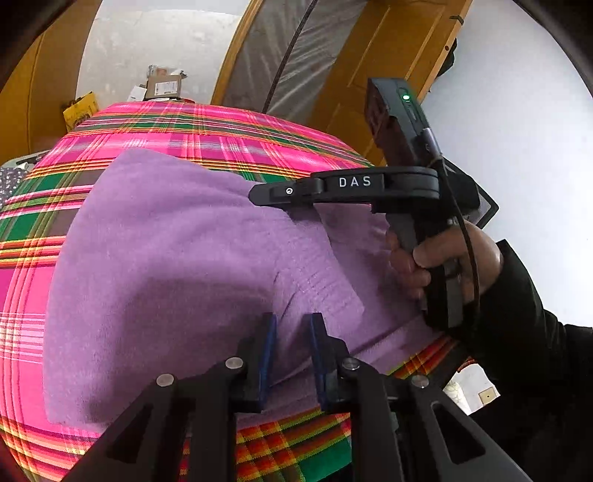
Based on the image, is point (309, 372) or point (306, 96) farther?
point (306, 96)

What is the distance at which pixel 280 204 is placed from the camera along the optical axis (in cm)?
17.6

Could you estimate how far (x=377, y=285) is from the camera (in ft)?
0.60

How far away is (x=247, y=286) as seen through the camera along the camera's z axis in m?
0.13

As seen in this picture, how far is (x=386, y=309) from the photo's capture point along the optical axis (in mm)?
169

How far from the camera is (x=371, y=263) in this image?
0.20 meters

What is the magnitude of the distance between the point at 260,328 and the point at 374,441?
0.07 meters

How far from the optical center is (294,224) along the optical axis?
0.573 ft

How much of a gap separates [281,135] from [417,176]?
1.384ft

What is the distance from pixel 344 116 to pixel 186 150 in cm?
129.5

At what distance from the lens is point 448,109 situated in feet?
2.62

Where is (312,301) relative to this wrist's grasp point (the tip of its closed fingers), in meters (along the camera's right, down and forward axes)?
(0.012, -0.008, 0.008)

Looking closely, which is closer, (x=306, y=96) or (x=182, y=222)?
(x=182, y=222)

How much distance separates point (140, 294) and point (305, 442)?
0.12 metres

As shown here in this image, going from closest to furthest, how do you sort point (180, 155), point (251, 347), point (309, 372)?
point (251, 347) → point (309, 372) → point (180, 155)

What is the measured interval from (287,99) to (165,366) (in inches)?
75.84

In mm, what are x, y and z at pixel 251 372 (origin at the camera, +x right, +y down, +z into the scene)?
(-16, 42, 75)

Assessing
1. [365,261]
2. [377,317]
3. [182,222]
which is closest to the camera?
[182,222]

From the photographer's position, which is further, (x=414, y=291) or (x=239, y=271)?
(x=414, y=291)

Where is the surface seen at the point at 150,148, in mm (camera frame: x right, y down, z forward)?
(-192, -147, 231)

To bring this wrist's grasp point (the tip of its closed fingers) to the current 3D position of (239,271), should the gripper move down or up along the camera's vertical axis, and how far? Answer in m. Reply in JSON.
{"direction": "up", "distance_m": 0.027}

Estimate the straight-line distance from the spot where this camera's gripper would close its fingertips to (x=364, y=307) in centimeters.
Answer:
6.1

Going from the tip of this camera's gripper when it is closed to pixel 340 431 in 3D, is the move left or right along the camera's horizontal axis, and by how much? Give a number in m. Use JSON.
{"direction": "right", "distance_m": 0.027}

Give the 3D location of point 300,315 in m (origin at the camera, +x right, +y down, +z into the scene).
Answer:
(0.003, 0.033, 0.129)

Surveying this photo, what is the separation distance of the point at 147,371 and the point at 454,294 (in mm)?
210

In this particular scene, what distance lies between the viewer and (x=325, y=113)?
1.42m

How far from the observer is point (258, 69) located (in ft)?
3.92
